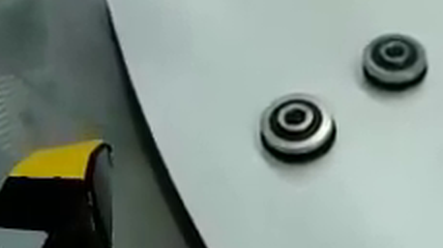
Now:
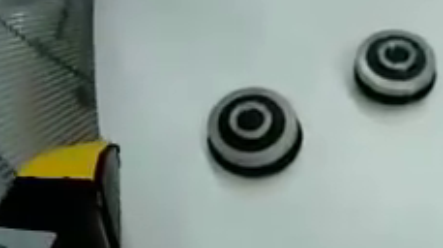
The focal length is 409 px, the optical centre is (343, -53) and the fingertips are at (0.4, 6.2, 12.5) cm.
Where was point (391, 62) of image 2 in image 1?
[391, 58]
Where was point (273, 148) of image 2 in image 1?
[315, 137]
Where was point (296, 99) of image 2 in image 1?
[321, 99]
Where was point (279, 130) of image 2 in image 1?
[318, 123]
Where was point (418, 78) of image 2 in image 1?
[414, 67]
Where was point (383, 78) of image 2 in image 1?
[387, 70]
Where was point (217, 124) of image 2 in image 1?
[268, 123]
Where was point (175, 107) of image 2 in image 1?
[220, 118]
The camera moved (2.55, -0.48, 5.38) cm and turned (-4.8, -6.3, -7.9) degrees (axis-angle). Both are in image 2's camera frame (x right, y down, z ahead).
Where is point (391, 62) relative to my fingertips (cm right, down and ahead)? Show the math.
Same point in image 1: (391, 58)
Lens distortion: small
Without the rotation = (391, 58) rotated by (4.8, 6.3, 7.9) degrees = (422, 32)
Disparity in x = 422 − 391 = 31 px
Pixels from centre = 422 − 343 = 79 px
Depth = (focal length × move right − pixels from centre × move ahead) ÷ disparity = (409 × 2.55 − 79 × 5.38) ÷ 31 = (1042.95 − 425.02) ÷ 31 = 617.93 ÷ 31 = 19.9 cm
Right of the camera ≈ 2.4 cm
Down from the camera ≈ 5.8 cm
From the fingertips = (right, down, depth) − fingertips = (2.4, 5.8, 19.9) − (0.4, 6.2, 12.5) = (2.0, -0.4, 7.4) cm
Between the fingers? no
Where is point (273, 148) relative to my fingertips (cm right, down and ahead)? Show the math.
Same point in image 1: (315, 137)
Lens distortion: significant, but it mostly cancels in the depth
Without the rotation = (315, 137) rotated by (4.8, 6.3, 7.9) degrees = (338, 94)
Disparity in x = 338 − 273 = 65 px
Pixels from centre = 338 − 343 = -5 px
Depth = (focal length × move right − pixels from centre × move ahead) ÷ disparity = (409 × 2.55 − (-5) × 5.38) ÷ 65 = (1042.95 − (-26.9)) ÷ 65 = 1069.85 ÷ 65 = 16.5 cm
Right of the camera ≈ -3.1 cm
Down from the camera ≈ 8.9 cm
From the fingertips = (right, down, depth) − fingertips = (-3.1, 8.9, 16.5) − (0.4, 6.2, 12.5) = (-3.5, 2.7, 4.0) cm
Between the fingers? no
